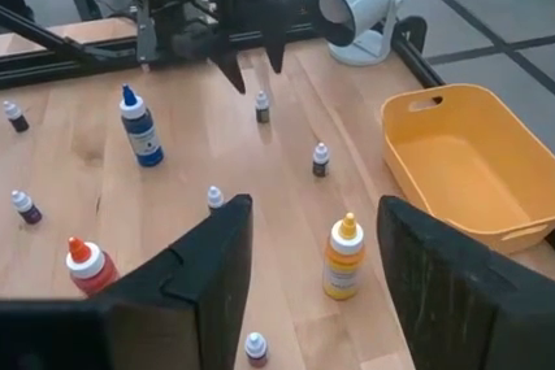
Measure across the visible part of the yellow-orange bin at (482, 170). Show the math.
True span ≈ 22.0 cm
Opposite edges: (397, 93), (543, 239)
Span in pixels = sqrt((543 - 397)^2 + (239 - 93)^2) = 206 px
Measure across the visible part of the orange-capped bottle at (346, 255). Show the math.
True span ≈ 3.3 cm
Opposite edges: (326, 253), (363, 258)
Span in pixels = sqrt((363 - 326)^2 + (258 - 253)^2) = 37 px
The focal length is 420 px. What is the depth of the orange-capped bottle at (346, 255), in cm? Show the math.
Depth = focal length * true span / span in pixels = 420 * 3.3 / 37 = 37.5 cm
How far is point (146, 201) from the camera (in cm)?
50.9
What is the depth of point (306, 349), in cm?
38.2
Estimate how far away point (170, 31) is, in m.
0.695
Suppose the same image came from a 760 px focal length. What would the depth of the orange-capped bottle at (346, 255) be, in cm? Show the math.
Depth = focal length * true span / span in pixels = 760 * 3.3 / 37 = 67.8 cm
